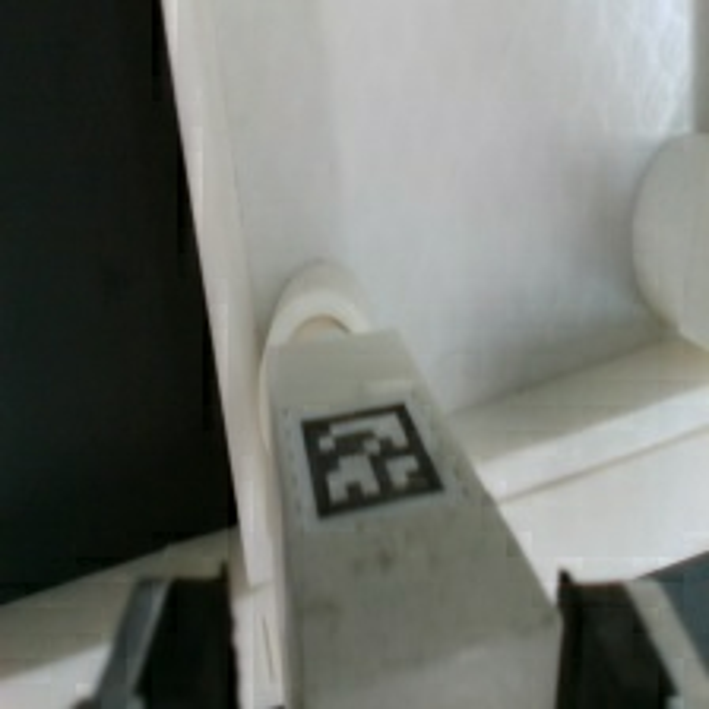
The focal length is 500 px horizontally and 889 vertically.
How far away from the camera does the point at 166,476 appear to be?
0.529 ft

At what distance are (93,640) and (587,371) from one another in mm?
153

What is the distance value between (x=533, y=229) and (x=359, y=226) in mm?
54

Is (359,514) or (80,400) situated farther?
(80,400)

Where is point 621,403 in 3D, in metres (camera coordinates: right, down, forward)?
(0.074, 0.009, 0.141)

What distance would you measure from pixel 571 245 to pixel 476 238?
30 millimetres

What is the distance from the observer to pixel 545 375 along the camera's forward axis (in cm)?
16.1

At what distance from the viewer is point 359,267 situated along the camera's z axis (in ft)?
0.503

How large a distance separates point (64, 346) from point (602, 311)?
168 mm

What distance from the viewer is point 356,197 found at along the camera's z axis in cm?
15.1

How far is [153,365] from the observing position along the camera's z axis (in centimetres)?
15.6

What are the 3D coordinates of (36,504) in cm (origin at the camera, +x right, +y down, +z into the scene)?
(-10.3, 2.8, 16.0)

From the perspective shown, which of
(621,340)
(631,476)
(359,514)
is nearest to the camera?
(359,514)

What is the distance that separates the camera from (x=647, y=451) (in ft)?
0.452

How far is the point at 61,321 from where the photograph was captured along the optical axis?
6.02 inches

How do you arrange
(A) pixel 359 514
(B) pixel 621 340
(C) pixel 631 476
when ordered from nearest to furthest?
1. (A) pixel 359 514
2. (C) pixel 631 476
3. (B) pixel 621 340

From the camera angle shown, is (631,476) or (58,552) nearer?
(631,476)

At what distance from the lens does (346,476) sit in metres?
0.081

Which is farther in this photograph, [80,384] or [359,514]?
[80,384]

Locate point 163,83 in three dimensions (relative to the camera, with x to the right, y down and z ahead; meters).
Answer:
(-0.057, -0.043, 0.146)

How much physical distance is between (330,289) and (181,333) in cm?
5.4

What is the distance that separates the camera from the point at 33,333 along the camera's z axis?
0.502 ft

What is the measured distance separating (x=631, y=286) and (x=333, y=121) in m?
0.098
